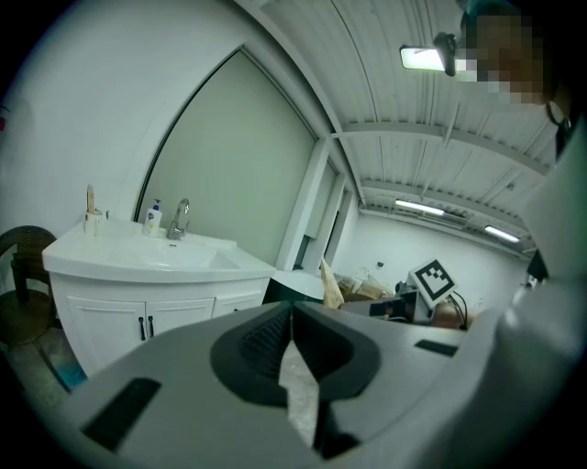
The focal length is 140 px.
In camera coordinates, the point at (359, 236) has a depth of 4.04m.
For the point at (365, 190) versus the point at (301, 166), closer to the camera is the point at (301, 166).
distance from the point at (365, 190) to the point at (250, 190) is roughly 3.23m
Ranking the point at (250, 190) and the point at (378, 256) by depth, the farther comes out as the point at (378, 256).
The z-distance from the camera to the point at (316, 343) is 0.07m.
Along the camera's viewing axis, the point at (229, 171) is 1.03m out.
